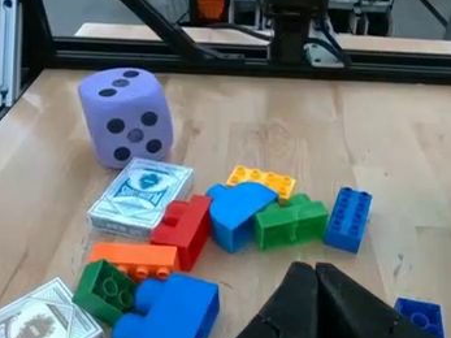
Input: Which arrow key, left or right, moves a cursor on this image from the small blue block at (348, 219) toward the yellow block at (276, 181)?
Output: Left.
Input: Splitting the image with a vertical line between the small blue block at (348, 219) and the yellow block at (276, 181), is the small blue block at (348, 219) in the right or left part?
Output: Right.
